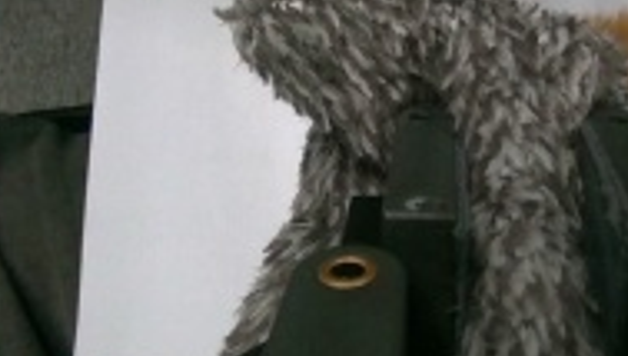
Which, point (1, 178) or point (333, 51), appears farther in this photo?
point (1, 178)

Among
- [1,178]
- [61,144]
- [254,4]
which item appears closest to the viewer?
[254,4]

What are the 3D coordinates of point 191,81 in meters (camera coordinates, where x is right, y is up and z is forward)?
(-0.040, 0.033, 0.254)

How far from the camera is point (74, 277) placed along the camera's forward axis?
0.35m

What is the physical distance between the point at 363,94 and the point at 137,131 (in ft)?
0.51

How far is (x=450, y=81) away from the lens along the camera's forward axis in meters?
0.10

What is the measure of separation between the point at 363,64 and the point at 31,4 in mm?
1184

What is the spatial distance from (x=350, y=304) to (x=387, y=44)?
48 mm

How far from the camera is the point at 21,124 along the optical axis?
16.97 inches

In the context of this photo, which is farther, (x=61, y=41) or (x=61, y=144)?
(x=61, y=41)

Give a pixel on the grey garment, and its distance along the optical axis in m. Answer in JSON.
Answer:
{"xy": [403, 38], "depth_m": 0.102}

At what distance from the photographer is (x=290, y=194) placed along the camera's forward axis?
0.23 meters

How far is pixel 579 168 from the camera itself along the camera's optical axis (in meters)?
0.09

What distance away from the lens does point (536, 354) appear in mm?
71

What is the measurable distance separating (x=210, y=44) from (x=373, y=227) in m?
0.19

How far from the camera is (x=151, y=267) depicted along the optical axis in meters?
0.22

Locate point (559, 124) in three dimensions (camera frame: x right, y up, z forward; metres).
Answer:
(0.032, 0.007, 0.092)

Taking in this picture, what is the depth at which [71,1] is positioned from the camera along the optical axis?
3.850 ft
